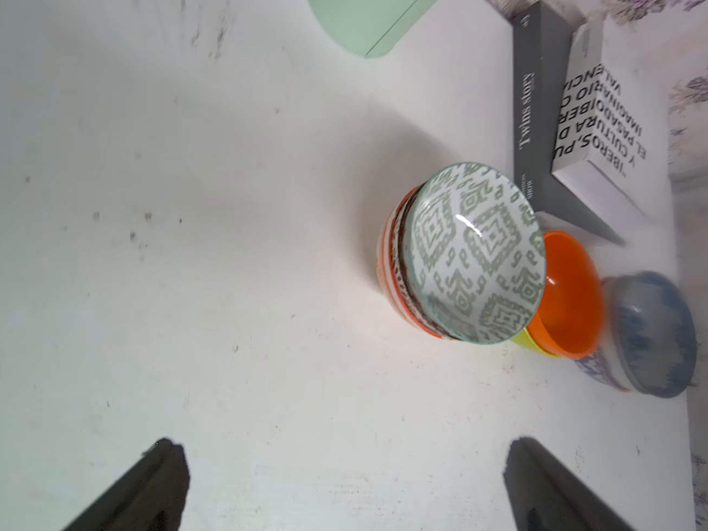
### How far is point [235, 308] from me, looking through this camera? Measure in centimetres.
25.2 centimetres

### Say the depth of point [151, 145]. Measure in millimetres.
237 millimetres

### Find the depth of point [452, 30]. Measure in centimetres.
41.9 centimetres

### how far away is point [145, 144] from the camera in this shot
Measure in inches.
9.2 inches

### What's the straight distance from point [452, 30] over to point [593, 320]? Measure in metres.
0.334 metres

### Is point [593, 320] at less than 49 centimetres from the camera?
Yes

